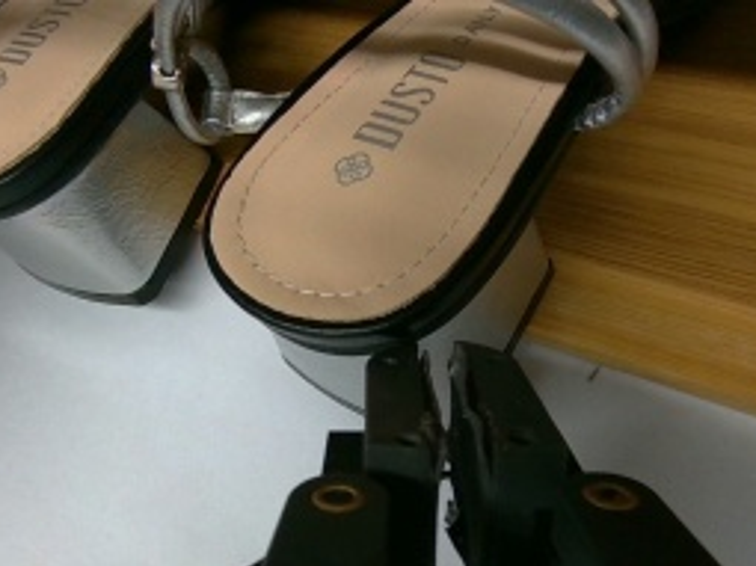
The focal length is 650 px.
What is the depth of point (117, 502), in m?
0.17
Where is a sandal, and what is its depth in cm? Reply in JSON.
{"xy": [372, 244], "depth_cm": 10.7}
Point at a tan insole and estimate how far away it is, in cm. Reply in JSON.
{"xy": [363, 188], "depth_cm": 11.2}
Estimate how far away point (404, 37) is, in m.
0.13
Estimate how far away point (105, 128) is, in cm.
14.6
